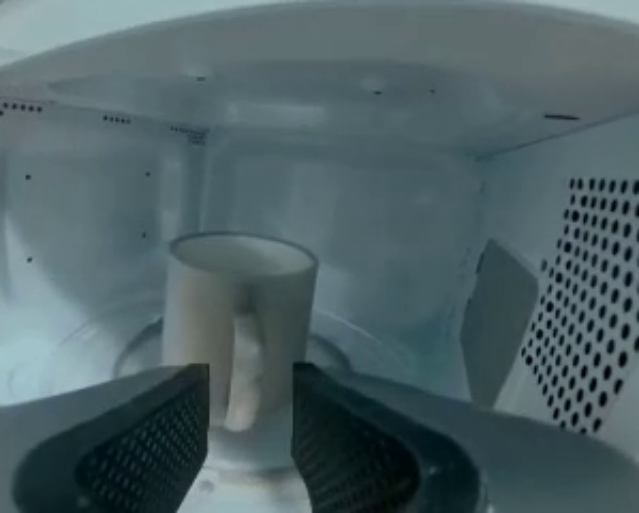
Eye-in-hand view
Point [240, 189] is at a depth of 337 mm.
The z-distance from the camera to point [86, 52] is 62 mm.
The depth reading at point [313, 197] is 311 mm.
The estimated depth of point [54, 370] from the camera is 169 mm.
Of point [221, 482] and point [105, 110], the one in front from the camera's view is point [221, 482].
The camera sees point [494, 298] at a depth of 172 mm.
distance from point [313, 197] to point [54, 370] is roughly 260 mm
